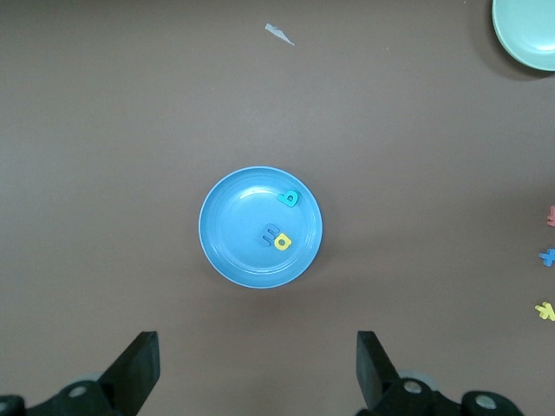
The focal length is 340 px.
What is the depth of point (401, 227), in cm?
55.8
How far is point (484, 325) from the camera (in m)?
0.571
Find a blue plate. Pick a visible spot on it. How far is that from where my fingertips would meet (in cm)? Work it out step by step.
Where the fingertips would meet: at (259, 338), depth ≈ 16.4 cm
Blue plate: at (261, 218), depth ≈ 55.5 cm
Forward = object depth - fingertip depth = 55.5 - 16.4 = 39.1 cm
Right of the fingertips ≈ -2.0 cm
Down from the fingertips ≈ -5.1 cm
Total distance = √(forward² + right² + down²) = √(39.1² + (-2.0)² + (-5.1)²) = 39.5 cm
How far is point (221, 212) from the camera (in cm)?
55.1
